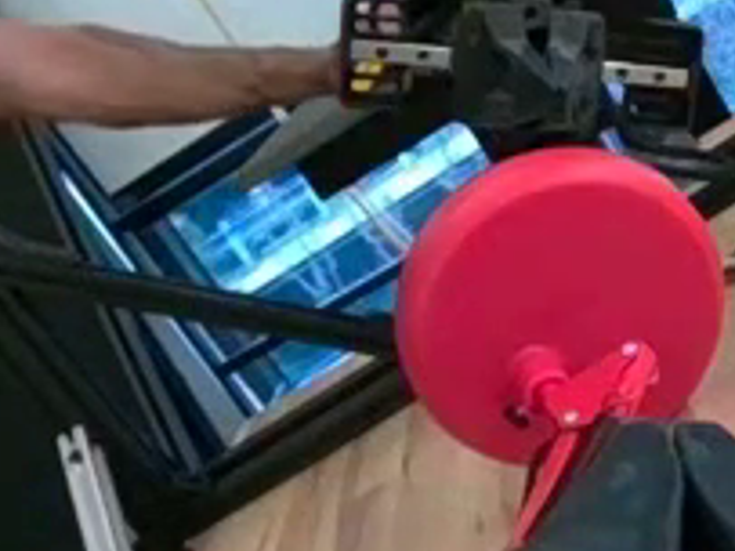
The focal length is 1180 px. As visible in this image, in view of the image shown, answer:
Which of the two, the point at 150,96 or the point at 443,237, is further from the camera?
the point at 150,96

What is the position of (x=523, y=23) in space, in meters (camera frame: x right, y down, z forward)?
(0.075, -0.118, 0.550)

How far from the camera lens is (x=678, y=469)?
0.091m

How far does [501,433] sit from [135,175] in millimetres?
2799

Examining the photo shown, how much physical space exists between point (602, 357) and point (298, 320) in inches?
12.21

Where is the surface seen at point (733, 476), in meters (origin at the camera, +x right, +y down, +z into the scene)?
(0.029, 0.016, 0.088)

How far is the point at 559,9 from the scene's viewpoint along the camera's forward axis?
0.567 metres

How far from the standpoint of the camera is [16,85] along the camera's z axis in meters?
0.890

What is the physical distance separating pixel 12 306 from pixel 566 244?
433 mm

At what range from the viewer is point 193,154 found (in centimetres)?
318.0

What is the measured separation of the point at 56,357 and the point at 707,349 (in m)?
0.460

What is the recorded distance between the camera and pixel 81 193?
10.352 ft

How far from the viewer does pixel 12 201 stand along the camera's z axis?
2746 millimetres

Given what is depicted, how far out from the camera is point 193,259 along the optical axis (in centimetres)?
327.8

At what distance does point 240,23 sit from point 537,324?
255.6 cm

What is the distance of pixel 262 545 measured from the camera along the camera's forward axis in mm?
735

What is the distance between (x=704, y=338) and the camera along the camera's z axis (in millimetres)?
516

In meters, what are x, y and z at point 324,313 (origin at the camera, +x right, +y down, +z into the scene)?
(-0.024, 0.025, 0.789)

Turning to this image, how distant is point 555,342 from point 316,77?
15.29 inches
